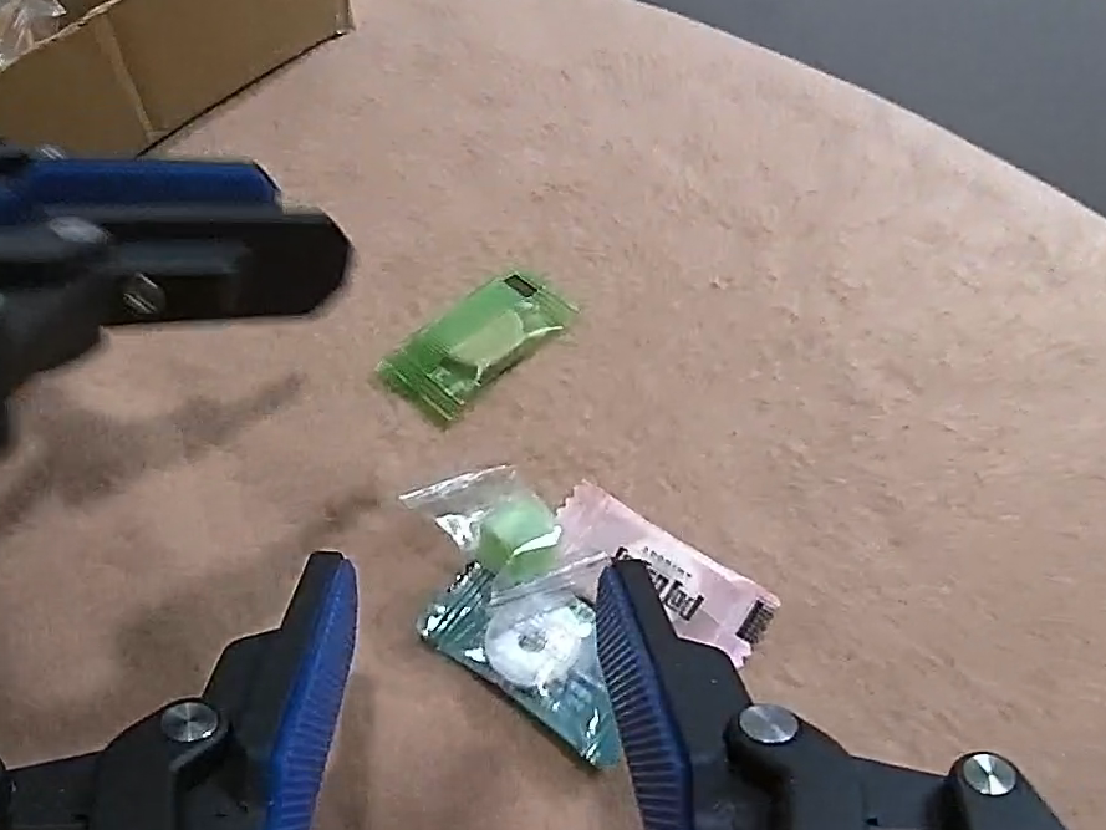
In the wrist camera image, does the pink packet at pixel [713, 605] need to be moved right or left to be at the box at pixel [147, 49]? Left
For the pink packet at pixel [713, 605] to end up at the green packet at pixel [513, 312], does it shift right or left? Left
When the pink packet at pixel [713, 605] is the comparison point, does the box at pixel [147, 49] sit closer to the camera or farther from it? Farther
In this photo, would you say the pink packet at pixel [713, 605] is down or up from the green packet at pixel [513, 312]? Down
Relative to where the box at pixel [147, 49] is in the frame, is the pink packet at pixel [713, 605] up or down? Down
